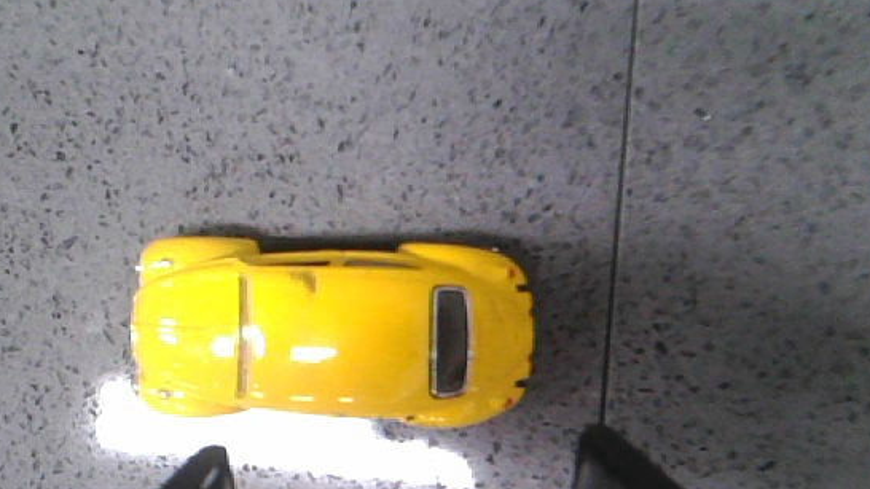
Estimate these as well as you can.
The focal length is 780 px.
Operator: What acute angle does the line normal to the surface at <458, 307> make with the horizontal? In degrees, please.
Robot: 56 deg
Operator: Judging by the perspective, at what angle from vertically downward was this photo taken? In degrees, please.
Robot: 5 deg
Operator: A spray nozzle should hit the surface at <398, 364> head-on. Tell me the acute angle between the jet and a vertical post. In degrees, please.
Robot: 14 deg
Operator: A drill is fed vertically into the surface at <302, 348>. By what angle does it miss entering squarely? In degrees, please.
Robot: 8 deg
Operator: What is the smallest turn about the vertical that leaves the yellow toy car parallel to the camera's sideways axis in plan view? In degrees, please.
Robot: 1 deg
